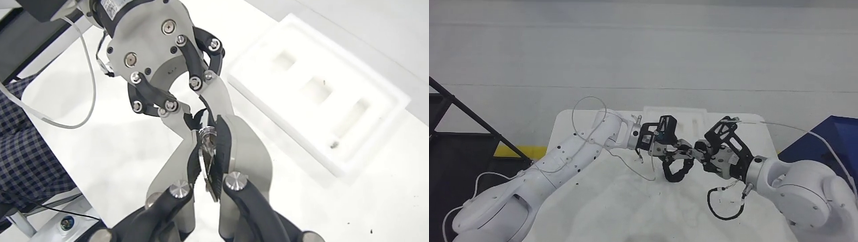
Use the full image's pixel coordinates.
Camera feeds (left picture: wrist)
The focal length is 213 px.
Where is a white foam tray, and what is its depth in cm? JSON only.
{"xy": [274, 92], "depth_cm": 42.9}
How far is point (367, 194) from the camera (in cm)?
38.9
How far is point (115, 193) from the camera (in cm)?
45.2
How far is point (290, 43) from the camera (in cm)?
45.4
